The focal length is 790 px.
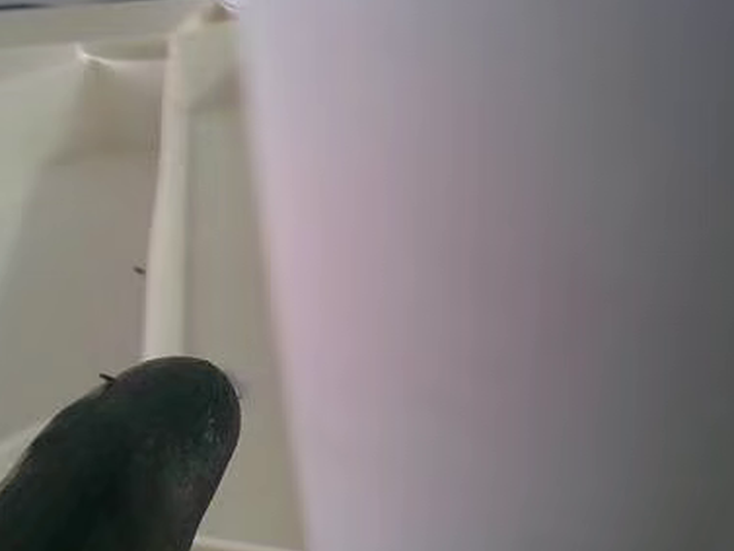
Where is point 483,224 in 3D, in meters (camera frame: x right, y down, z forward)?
(0.007, -0.003, 0.049)

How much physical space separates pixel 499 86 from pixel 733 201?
0.050 ft

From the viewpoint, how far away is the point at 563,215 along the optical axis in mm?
45

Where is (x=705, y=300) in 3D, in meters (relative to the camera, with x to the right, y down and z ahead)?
(0.020, 0.001, 0.044)

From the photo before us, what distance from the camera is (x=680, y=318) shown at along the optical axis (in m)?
0.044

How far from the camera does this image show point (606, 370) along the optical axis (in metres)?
0.045

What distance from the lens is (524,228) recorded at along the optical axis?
0.046m

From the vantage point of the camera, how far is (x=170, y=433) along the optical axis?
7.9cm

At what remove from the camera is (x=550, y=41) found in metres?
0.046

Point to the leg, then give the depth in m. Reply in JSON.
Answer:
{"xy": [592, 242], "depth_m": 0.044}

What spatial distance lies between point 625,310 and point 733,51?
0.050ft

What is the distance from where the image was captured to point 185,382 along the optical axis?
3.47 inches

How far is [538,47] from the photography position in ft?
0.153
